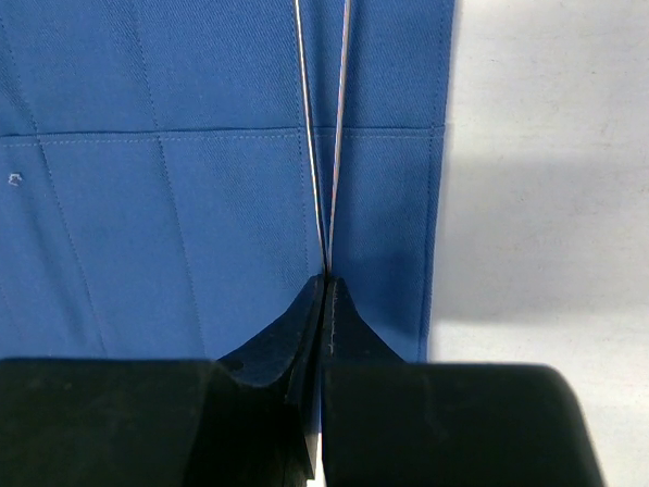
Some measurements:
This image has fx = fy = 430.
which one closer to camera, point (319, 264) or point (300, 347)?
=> Point (300, 347) is closest.
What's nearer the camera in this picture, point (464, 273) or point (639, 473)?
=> The nearer one is point (464, 273).
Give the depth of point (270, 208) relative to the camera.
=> I'd say 14.4 cm.
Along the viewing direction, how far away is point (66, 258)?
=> 16.3 cm from the camera.
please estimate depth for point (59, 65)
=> Around 13.1 cm.
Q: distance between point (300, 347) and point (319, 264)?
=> My estimate is 6.5 cm.
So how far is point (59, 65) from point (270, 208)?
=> 7.7 cm
